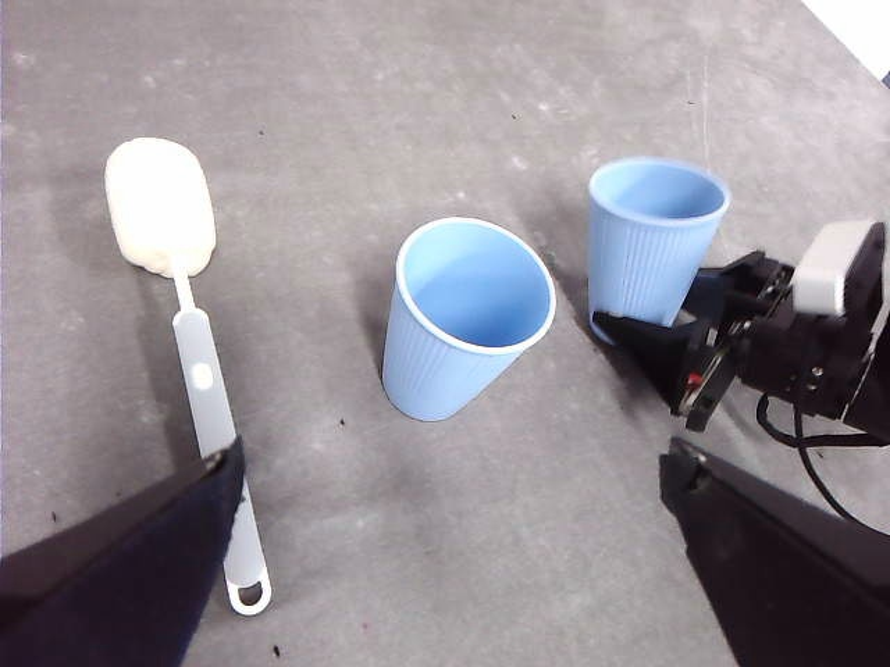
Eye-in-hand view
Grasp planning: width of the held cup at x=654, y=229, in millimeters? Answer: 74
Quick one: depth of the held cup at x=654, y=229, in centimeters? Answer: 36.7
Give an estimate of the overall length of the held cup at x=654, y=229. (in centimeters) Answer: 10.9
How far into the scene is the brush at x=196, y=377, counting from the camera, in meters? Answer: 0.338
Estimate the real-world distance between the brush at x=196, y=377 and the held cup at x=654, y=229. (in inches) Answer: 10.6
